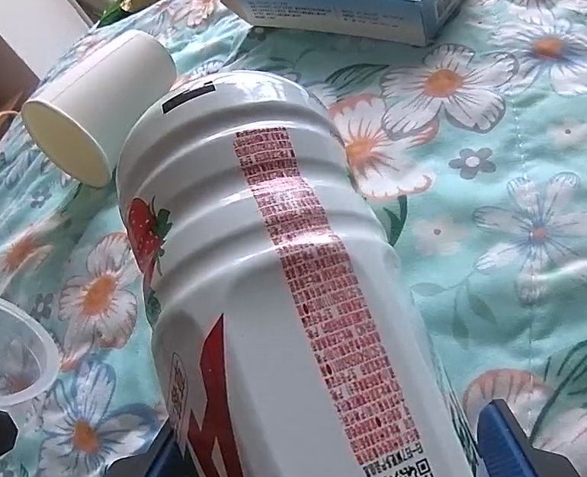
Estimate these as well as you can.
Question: is the point at [395, 468] behind the point at [541, 411] depth-wise
Write 1 for yes and 0 for no.
Answer: 0

Question: Give me the range from the camera to the point at [560, 380]. No need to be exact.
Answer: 12cm

Question: please estimate depth for the point at [141, 216]
No need to be exact.
Answer: 11cm

Question: Of the point at [376, 30] and the point at [202, 35], which lies nearer to the camera?
Answer: the point at [376, 30]

